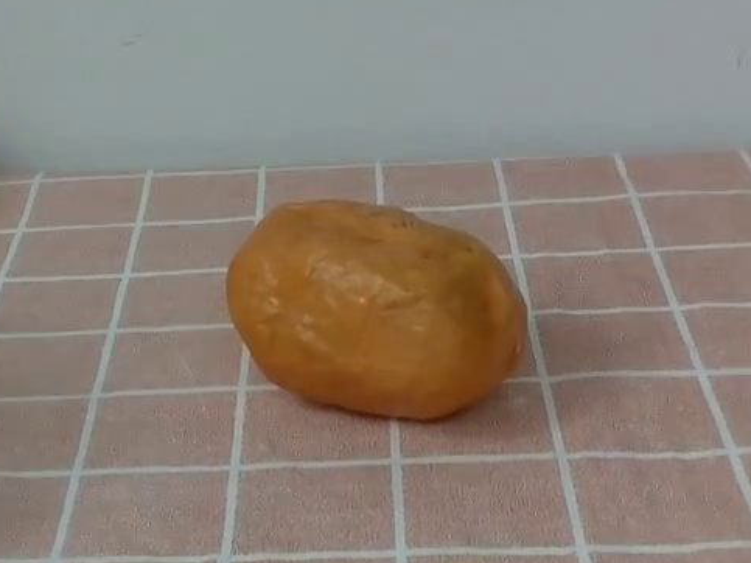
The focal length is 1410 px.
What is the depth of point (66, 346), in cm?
47.2
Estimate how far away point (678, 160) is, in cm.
55.2
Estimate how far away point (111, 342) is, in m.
0.47
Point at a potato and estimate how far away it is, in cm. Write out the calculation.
Location: (380, 314)
Edges: (225, 288), (525, 331)
Apparent size = sqrt((525 - 225)^2 + (331 - 288)^2) = 303 px
Actual size ≈ 8.9 cm
Depth = focal length * actual size / apparent size = 1410 * 8.9 / 303 = 41.4 cm
